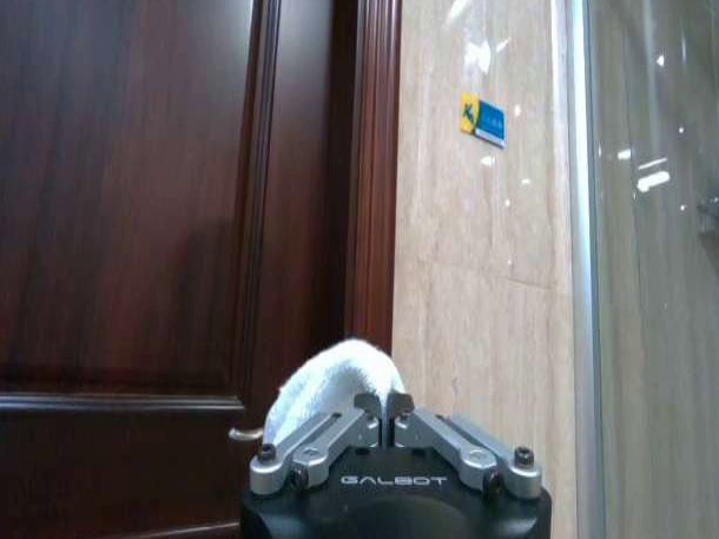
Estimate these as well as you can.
* **the towel at (334, 378) depth:** 20 centimetres
* **3D dist the towel at (334, 378) to point (276, 301):** 47 centimetres
* **point (77, 262) z-depth:** 53 centimetres
